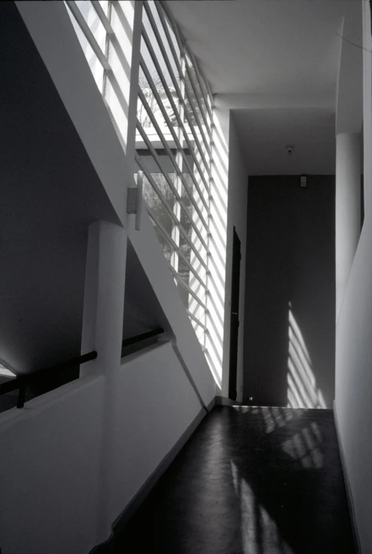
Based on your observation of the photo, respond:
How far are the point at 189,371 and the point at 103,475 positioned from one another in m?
1.90

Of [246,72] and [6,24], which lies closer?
[6,24]

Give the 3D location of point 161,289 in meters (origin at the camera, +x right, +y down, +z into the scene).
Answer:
(-0.14, 0.07, 3.08)

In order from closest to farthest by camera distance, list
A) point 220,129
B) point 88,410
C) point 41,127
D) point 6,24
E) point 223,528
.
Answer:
point 6,24 → point 41,127 → point 88,410 → point 223,528 → point 220,129

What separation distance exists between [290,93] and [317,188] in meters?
6.06

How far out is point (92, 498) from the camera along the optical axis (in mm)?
2131

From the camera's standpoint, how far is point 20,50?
144 cm

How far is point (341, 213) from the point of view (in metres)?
5.34

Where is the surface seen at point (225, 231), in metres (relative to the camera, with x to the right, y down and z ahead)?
(0.39, -0.45, 5.52)

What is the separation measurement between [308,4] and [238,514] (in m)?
2.23

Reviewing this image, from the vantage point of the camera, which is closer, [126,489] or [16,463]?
[16,463]

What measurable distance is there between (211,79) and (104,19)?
0.78 metres

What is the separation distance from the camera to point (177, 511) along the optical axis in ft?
8.77

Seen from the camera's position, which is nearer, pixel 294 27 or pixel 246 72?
pixel 294 27

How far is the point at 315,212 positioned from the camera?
790 centimetres

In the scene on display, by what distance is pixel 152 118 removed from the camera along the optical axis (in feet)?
6.94

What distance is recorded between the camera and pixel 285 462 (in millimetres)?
3586

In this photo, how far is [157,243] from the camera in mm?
2975

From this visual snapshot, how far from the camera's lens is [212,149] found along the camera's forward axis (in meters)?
5.29

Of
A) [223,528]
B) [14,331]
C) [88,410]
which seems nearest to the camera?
[88,410]

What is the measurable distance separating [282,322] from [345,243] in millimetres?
2699

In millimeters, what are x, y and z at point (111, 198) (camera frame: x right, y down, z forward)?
(-294, -307, 2186)

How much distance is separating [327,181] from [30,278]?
5.94m
